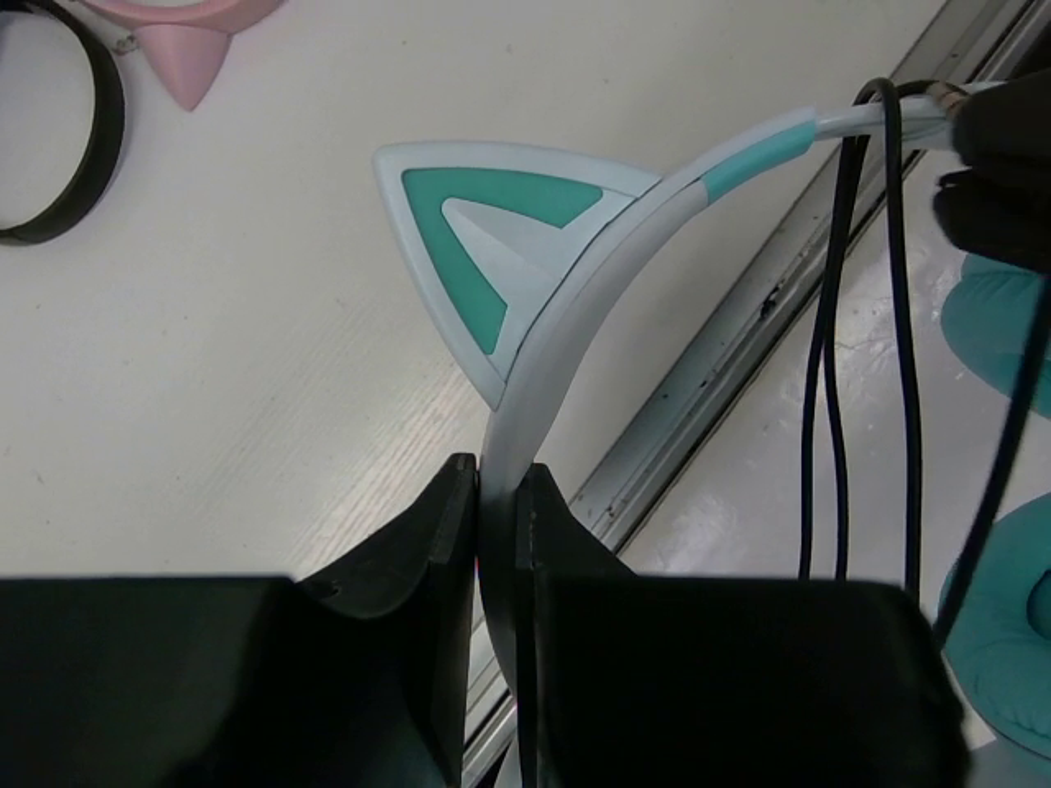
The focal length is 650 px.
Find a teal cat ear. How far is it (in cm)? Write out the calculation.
Pixel: (495, 220)
Edge pixels: (379, 151), (560, 281)
Apparent size = √((560 − 379)² + (281 − 151)²) = 223 px
Real size ≈ 4.1 cm
Depth = focal length × real size ÷ apparent size = 650 × 4.1 ÷ 223 = 12.0 cm
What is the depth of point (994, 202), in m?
0.091
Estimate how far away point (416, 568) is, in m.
0.083
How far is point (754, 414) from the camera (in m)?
0.386
